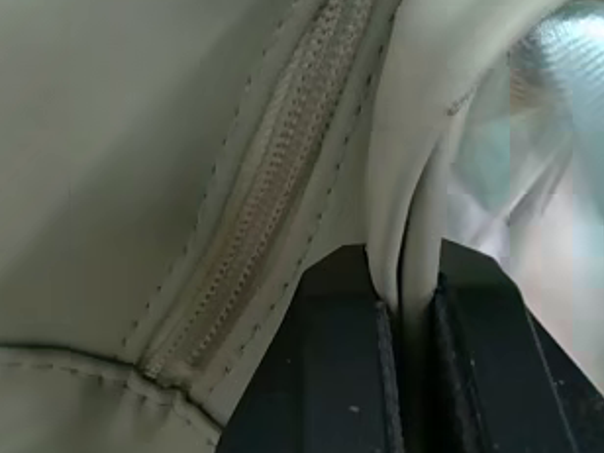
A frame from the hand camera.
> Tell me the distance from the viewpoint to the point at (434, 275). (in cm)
Maybe 7.9 centimetres.
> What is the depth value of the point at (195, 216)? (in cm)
10.6 centimetres or so.
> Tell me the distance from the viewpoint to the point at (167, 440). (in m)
The point at (167, 440) sits about 0.115 metres away.
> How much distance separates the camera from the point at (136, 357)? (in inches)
Its depth is about 4.5 inches.
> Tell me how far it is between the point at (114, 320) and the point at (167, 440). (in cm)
Around 2.0 centimetres, point to point.
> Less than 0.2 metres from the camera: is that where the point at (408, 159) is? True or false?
True
